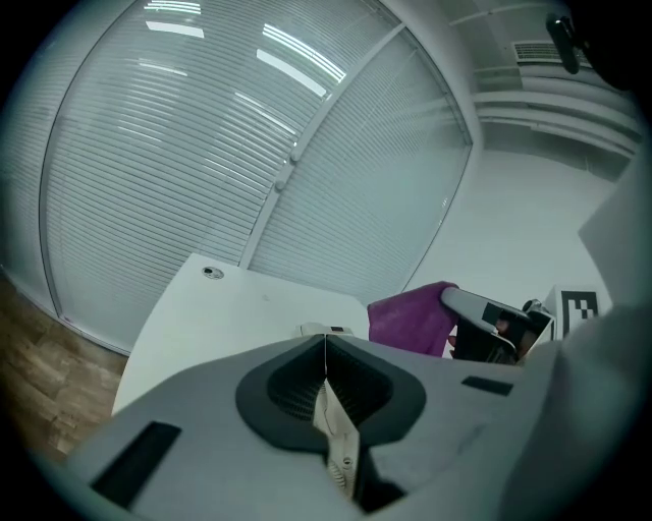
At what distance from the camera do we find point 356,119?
48.3 cm

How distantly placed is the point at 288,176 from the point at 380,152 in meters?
0.43

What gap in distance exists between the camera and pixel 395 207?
75.4 centimetres

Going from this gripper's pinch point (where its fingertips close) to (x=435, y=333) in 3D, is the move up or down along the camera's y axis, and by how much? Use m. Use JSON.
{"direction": "down", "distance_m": 0.040}

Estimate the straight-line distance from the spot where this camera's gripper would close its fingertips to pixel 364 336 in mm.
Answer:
516

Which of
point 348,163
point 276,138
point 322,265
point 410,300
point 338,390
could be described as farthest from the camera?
point 322,265

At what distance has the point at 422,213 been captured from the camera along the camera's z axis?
863 millimetres

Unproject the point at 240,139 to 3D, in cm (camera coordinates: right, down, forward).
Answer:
(-27.6, -37.9, 37.0)

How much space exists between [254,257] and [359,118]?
0.71 m

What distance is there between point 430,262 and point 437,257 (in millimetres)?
59

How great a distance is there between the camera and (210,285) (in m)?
0.36

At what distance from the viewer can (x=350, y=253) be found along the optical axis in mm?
764

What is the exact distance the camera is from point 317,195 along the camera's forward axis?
570 millimetres

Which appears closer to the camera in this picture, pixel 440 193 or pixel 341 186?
pixel 341 186

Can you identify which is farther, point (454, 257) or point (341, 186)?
point (454, 257)

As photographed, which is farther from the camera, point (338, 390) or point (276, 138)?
point (276, 138)

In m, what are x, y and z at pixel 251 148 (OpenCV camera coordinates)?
(-0.248, -0.360, 0.396)

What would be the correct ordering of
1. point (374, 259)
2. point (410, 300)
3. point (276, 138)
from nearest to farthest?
point (410, 300)
point (276, 138)
point (374, 259)

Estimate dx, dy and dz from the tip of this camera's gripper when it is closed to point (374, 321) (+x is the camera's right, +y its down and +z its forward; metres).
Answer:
(0.060, 0.037, 0.105)

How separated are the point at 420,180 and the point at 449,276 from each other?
25.48 inches

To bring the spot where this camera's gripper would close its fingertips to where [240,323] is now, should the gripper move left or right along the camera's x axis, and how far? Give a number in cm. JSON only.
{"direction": "left", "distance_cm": 21.1}

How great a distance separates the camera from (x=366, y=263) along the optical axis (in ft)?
2.74

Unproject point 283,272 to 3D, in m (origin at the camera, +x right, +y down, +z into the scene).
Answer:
(-0.196, 0.052, 0.650)

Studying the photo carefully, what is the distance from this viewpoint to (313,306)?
0.56 metres

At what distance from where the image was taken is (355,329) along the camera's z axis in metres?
0.56

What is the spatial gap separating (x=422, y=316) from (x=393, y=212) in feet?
2.32

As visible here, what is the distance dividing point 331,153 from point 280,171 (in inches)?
8.27
